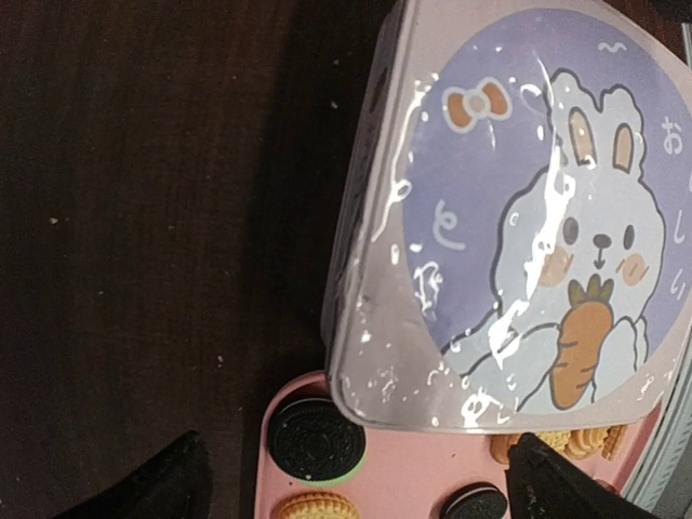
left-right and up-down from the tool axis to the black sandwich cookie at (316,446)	2.0 cm to the left / 5.4 cm down.
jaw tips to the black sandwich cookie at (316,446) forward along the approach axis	4.6 cm.
